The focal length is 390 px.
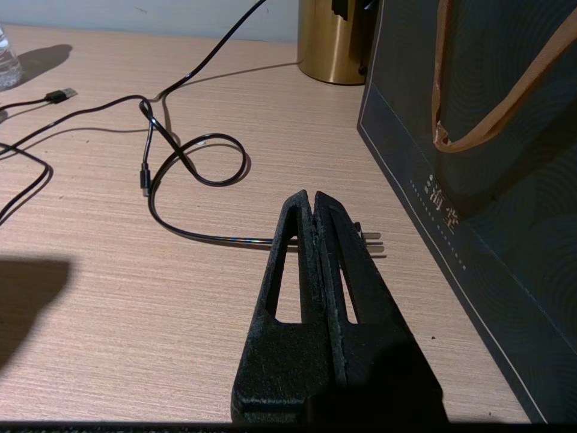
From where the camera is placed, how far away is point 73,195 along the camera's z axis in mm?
332

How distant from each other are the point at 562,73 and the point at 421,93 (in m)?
0.121

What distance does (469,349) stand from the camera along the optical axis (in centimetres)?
25.3

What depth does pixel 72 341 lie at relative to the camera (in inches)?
9.41

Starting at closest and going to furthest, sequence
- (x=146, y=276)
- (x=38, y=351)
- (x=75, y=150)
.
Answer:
(x=38, y=351) → (x=146, y=276) → (x=75, y=150)

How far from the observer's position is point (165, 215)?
320 millimetres

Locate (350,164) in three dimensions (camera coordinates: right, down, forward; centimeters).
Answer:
(6.1, -5.1, 38.0)

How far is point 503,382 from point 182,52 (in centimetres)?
52.6

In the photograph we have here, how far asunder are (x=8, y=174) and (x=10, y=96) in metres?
0.151

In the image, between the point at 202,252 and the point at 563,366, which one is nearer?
the point at 563,366

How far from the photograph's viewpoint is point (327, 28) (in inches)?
17.79

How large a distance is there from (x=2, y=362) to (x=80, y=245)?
0.309 feet

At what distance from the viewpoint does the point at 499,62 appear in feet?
0.674

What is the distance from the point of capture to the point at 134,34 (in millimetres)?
568

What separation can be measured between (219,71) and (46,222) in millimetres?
291

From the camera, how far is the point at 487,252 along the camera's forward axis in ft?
0.798

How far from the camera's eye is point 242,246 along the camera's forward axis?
30.2 cm

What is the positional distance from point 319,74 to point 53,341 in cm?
40.4

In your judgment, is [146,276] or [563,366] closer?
[563,366]

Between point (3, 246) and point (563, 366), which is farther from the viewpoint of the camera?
point (3, 246)

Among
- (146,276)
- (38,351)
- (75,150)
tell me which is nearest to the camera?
(38,351)

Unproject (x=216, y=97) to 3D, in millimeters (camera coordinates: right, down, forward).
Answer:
(-85, -139, 453)

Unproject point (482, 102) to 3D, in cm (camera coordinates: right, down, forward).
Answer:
(11.1, -6.5, 22.2)
